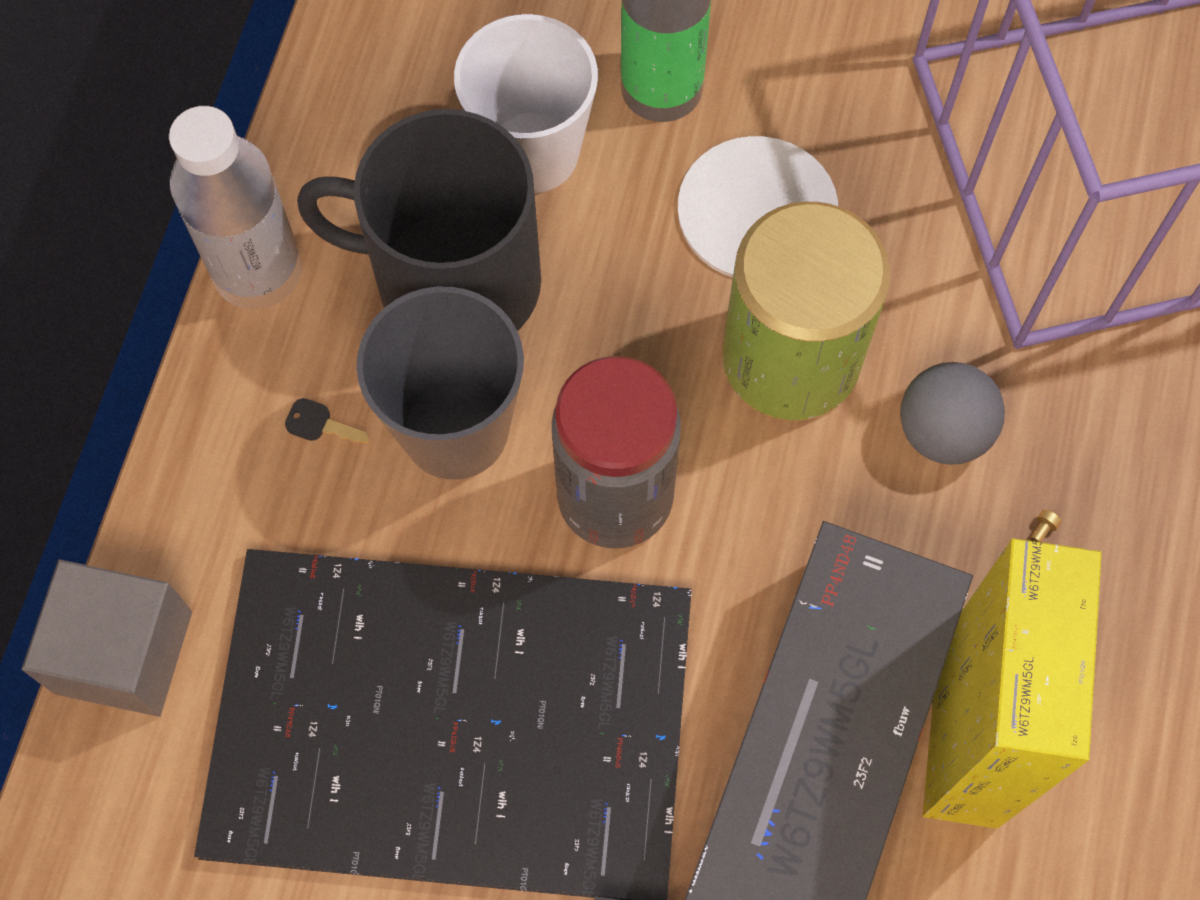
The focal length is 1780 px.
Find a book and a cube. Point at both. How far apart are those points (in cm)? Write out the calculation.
Book: pixel (449, 726), depth ~ 86.9 cm
Cube: pixel (108, 638), depth ~ 83.9 cm
Gap in the image plane ~ 16.5 cm
Depth gap = 86.9 - 83.9 = 3.0 cm
Distance = sqrt(gap in the image plane**2 + depth gap**2) = sqrt(16.5**2 + 3.0**2) = 16.8 cm
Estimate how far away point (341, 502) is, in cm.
92.0
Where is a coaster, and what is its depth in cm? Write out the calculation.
Position in the image: (744, 193)
Edge pixels: (684, 237), (807, 154)
Apparent span = sqrt((807 - 684)**2 + (237 - 154)**2) = 148 px
True span ~ 8.6 cm
Distance = focal length * true span / apparent span = 1780 * 8.6 / 148 = 103.4 cm
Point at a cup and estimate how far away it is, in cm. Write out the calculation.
Position in the image: (532, 89)
Edge pixels: (483, 27), (582, 141)
Apparent span = sqrt((582 - 483)**2 + (141 - 27)**2) = 151 px
True span ~ 7.8 cm
Distance = focal length * true span / apparent span = 1780 * 7.8 / 151 = 91.9 cm
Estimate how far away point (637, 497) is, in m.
0.836
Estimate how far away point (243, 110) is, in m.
1.742
